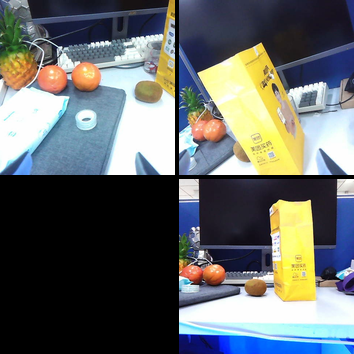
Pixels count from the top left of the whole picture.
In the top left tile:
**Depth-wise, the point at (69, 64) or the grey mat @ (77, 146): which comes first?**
Pretty sure it's the grey mat @ (77, 146).

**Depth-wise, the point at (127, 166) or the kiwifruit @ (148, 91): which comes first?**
Pretty sure it's the point at (127, 166).

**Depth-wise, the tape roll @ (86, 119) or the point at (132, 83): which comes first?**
Pretty sure it's the tape roll @ (86, 119).

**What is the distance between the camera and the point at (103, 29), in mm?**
696mm, roughly.

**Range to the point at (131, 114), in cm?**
Its depth is about 41.4cm.

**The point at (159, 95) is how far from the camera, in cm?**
Its depth is about 41.7cm.

